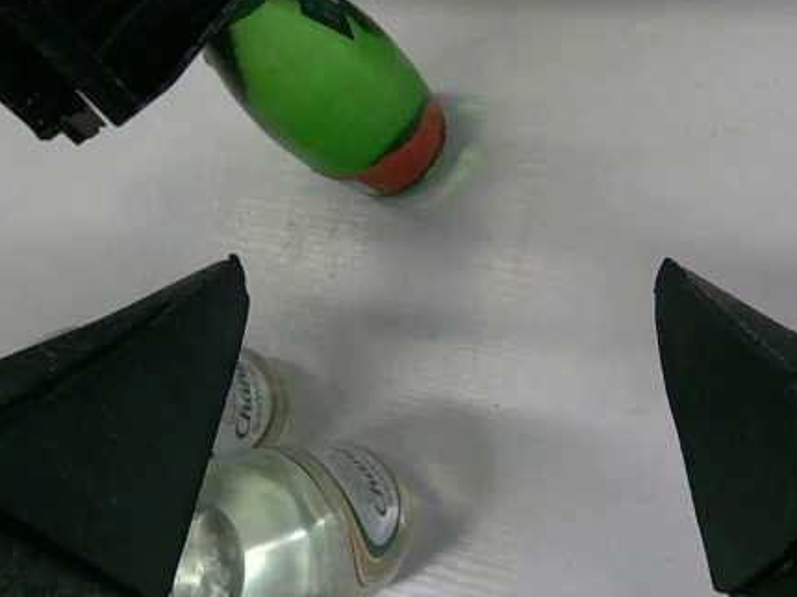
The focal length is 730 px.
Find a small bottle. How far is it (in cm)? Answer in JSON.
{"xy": [299, 531], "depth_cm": 22.5}
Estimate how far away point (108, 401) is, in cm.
9.6
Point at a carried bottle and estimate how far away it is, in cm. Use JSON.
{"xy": [323, 80], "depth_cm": 27.9}
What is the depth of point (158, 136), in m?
0.417
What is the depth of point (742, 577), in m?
0.099
